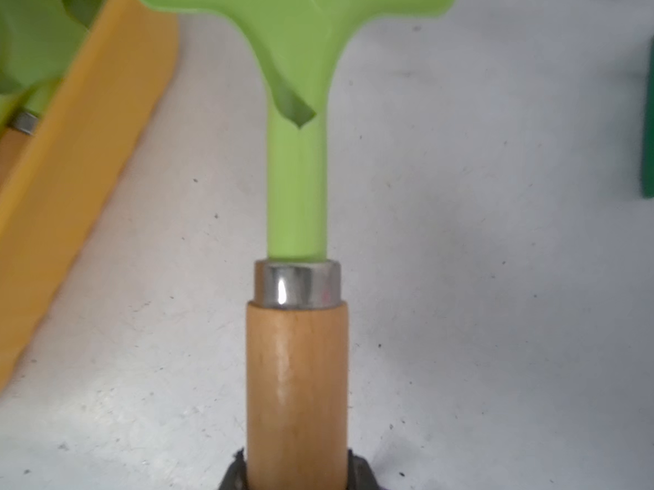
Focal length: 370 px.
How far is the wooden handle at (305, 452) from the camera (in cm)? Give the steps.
Actual span: about 2.0 cm
Edges: (247, 452), (346, 452)
Apparent span = 346 - 247 = 99 px
Distance from the camera = focal length * actual span / apparent span = 370 * 2.0 / 99 = 7.5 cm
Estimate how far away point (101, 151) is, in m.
0.145
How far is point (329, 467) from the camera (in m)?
0.072
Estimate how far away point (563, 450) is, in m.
0.168
